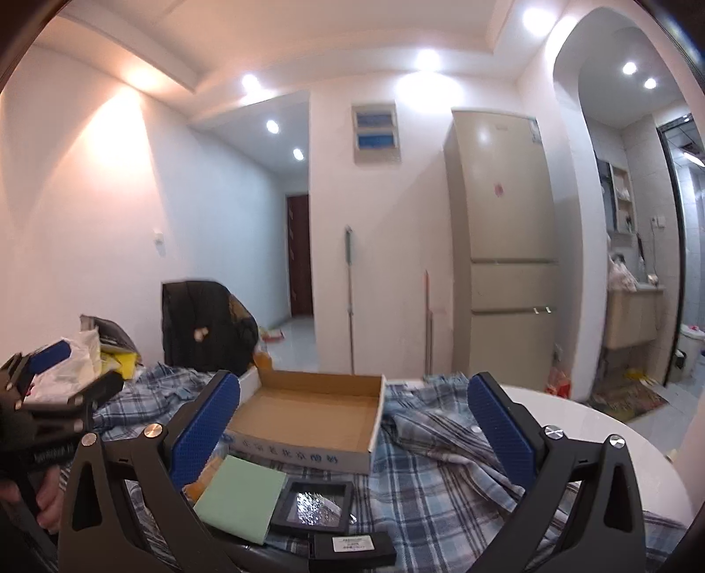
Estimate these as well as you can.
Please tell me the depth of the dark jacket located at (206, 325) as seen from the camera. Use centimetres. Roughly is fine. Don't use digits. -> one hundred forty-four centimetres
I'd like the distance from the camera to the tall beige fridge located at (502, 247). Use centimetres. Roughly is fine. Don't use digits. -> one hundred seventeen centimetres
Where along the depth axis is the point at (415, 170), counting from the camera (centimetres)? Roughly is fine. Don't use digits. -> one hundred sixty-six centimetres
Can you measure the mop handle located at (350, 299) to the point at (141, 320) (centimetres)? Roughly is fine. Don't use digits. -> one hundred sixty centimetres
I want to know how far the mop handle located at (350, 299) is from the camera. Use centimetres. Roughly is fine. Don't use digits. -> one hundred eighty-two centimetres
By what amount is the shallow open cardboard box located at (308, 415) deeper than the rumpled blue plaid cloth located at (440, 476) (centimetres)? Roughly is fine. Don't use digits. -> fourteen centimetres
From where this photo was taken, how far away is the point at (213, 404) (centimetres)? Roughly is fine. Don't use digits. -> eight centimetres
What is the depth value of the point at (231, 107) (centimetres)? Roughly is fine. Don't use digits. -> one hundred eighty-one centimetres
